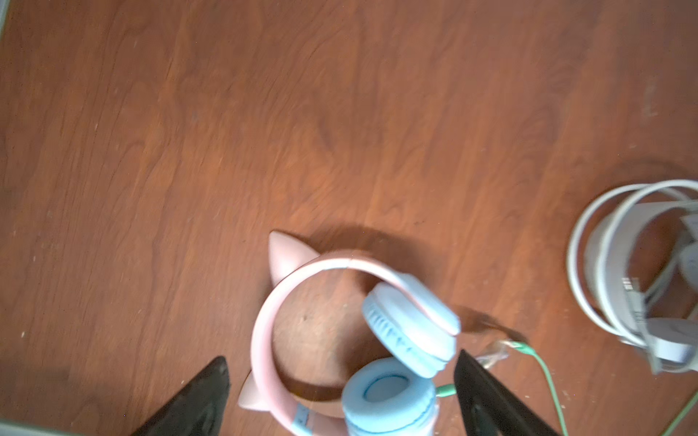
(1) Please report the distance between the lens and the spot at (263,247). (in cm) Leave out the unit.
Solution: 24.7
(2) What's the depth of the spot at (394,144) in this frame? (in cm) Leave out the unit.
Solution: 25.4
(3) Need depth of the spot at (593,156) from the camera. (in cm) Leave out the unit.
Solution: 28.8
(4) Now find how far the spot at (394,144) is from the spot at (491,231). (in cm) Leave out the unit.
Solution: 14.5
